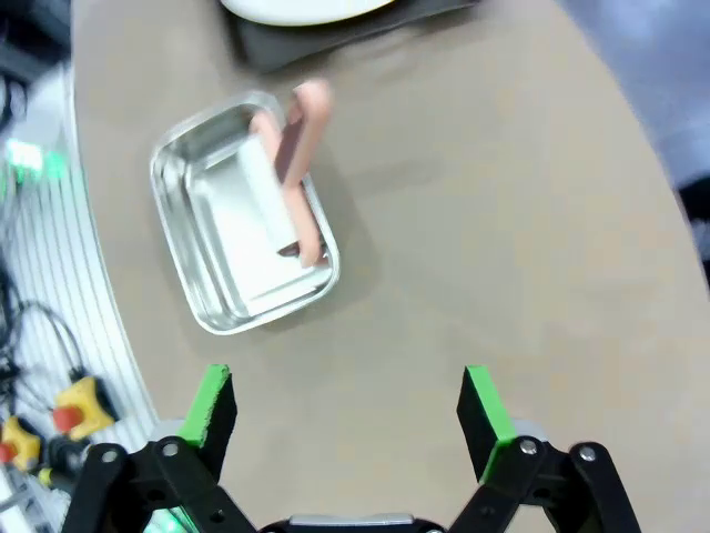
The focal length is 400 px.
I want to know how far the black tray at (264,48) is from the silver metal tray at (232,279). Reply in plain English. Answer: 24.3 cm
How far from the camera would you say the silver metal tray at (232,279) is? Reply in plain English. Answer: 36.2 cm or so.
